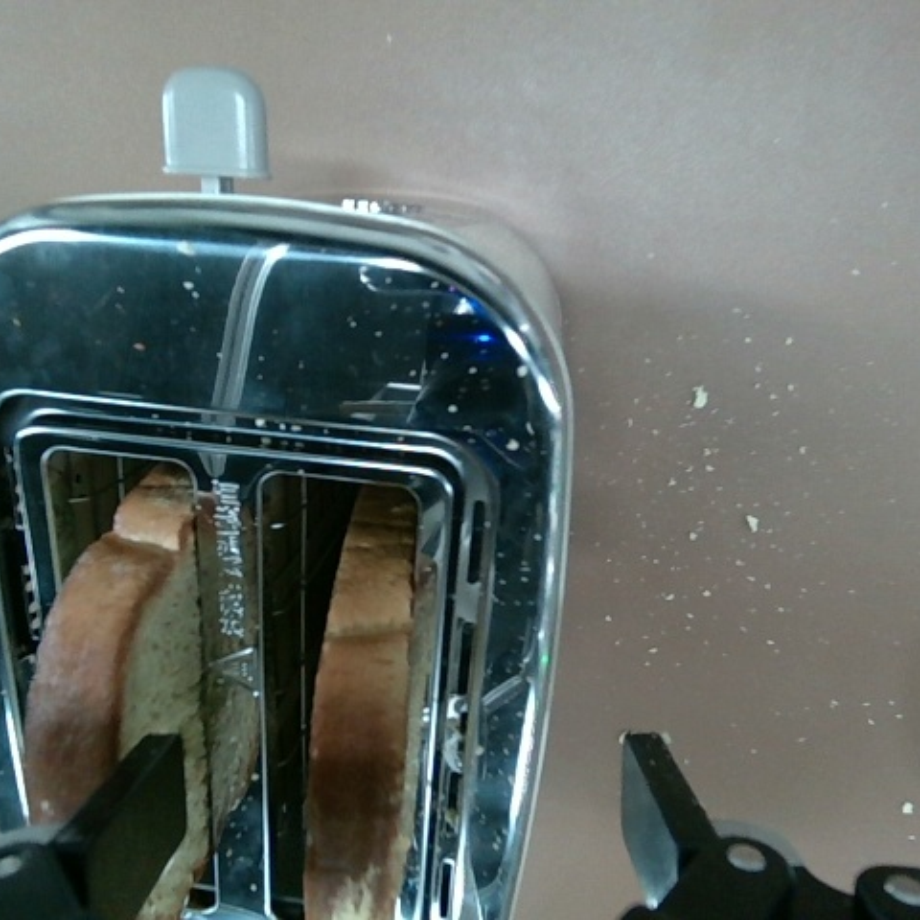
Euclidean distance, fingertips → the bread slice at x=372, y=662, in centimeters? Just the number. 2.9
